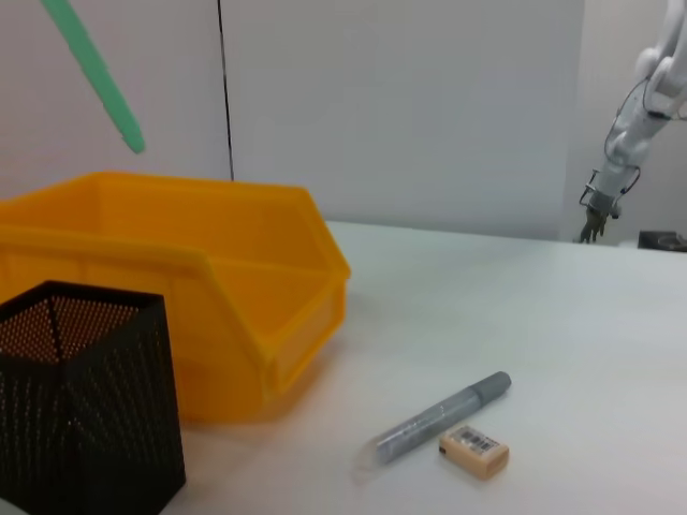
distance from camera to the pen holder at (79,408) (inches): 10.7
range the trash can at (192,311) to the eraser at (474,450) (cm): 17.6
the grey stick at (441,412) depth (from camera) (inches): 15.7
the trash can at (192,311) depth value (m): 0.373
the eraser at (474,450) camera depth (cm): 36.4
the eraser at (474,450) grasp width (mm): 23
